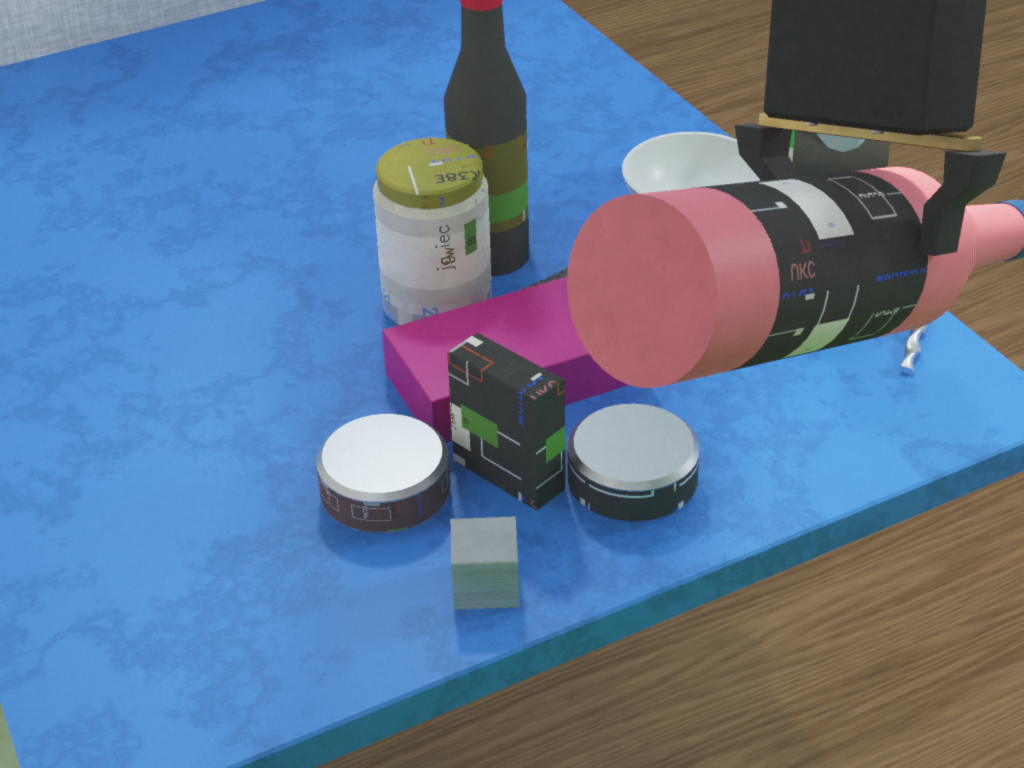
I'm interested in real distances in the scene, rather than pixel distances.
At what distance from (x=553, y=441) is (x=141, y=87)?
2.174ft

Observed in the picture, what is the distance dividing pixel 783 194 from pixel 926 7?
0.322 feet

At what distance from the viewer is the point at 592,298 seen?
0.710 meters

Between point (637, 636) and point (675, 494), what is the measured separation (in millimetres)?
1035

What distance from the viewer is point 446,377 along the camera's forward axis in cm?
119.1

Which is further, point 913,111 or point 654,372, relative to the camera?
point 913,111

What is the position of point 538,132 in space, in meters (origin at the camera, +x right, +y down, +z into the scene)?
(0.023, -0.214, 1.514)

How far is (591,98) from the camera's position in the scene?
1557 millimetres

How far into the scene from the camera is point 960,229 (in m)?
0.769

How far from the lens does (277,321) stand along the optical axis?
1.311 m

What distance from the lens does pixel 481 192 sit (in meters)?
1.246

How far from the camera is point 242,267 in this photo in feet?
4.484

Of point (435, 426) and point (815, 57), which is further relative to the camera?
point (435, 426)

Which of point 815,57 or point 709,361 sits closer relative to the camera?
point 709,361

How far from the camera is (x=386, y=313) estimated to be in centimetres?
130.5

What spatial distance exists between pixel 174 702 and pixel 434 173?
416 mm

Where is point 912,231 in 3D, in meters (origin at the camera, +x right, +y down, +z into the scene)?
(0.173, -0.066, 0.766)
